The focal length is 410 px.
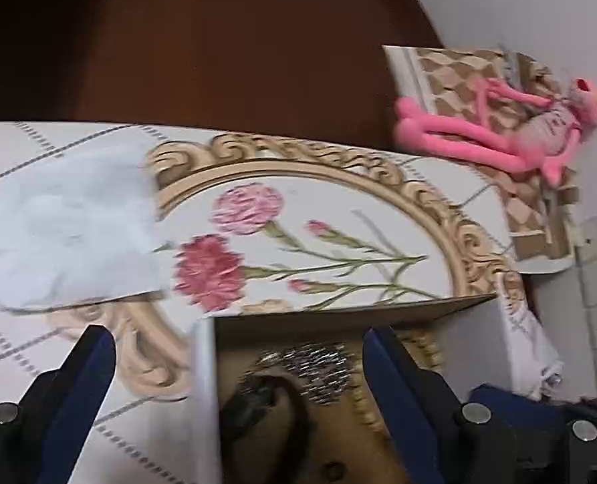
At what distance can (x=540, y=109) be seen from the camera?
721 millimetres

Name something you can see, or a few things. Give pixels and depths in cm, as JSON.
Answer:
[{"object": "box", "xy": [208, 442], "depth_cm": 15.0}]

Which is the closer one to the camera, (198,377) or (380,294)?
(198,377)

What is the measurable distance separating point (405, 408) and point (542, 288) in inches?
36.16

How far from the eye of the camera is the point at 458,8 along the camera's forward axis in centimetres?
102.6

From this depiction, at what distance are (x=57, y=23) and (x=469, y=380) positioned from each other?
1093 millimetres

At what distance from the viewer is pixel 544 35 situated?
0.75 meters

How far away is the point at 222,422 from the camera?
0.643 feet

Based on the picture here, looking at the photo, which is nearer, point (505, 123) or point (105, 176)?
point (105, 176)

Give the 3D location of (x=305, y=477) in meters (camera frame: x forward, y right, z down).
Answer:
(0.220, 0.009, 0.143)

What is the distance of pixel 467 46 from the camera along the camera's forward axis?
1.02m

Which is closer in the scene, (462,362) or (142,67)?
(462,362)

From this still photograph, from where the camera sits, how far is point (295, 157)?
0.988 ft

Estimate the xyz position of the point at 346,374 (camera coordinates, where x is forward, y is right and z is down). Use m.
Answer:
(0.250, 0.032, 0.083)

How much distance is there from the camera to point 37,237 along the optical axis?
0.21m

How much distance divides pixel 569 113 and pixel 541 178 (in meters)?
0.16

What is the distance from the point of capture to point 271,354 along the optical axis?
23.8cm

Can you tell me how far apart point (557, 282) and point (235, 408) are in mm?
858
